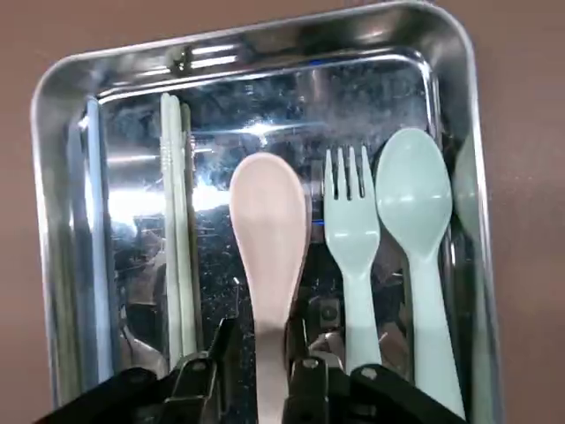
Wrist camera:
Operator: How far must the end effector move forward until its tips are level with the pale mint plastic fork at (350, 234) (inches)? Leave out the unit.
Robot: 0.3
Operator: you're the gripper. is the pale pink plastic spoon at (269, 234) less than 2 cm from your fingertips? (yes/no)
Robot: No.
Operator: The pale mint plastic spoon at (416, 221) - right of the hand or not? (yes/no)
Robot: Yes.
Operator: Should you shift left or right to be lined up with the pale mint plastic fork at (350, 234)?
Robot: right
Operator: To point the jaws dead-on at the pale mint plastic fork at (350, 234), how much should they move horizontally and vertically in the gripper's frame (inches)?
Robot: right 1.6 and up 1.7
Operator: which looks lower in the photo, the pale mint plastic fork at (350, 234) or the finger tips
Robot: The finger tips.
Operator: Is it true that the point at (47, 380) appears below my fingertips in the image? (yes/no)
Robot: Yes.
